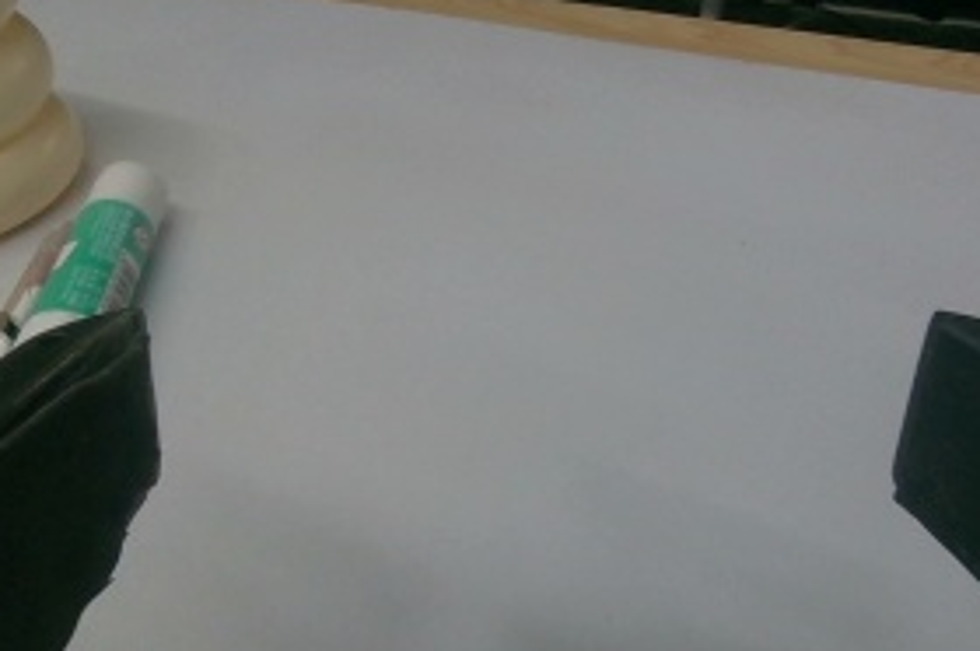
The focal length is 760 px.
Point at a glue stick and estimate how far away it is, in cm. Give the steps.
Position in the image: (89, 288)
Endpoints: (65, 249), (134, 283)
Apparent span = √((134 − 65)² + (283 − 249)²) = 77 px
Physical span ≈ 2.3 cm
Distance = focal length × physical span ÷ apparent span = 760 × 2.3 ÷ 77 = 22.7 cm
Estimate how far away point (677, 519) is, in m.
0.183
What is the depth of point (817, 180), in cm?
28.7
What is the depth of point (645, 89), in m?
0.350
